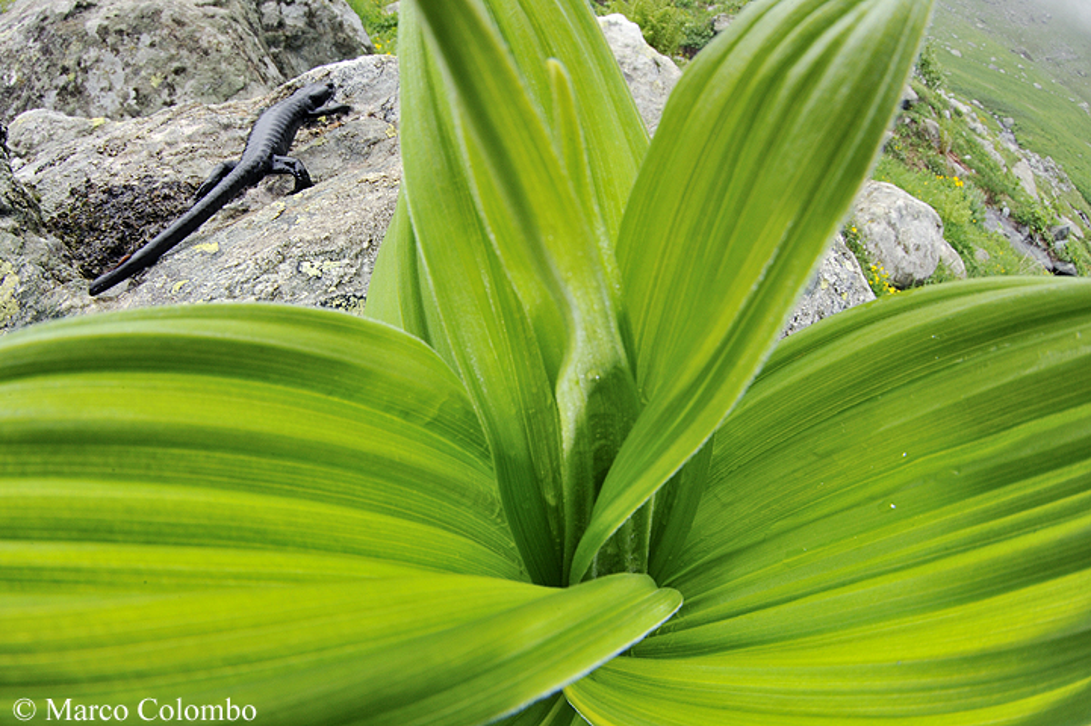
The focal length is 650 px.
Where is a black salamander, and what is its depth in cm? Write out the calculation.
Position in the image: (238, 174)
Edge pixels: (93, 292), (332, 89)
Apparent span = √((332 - 93)² + (292 - 89)²) = 314 px
Real span ≈ 12.5 cm
Distance = focal length × real span / apparent span = 650 × 12.5 / 314 = 25.9 cm
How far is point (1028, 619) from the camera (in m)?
0.09
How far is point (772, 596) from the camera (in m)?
0.10
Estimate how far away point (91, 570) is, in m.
0.09
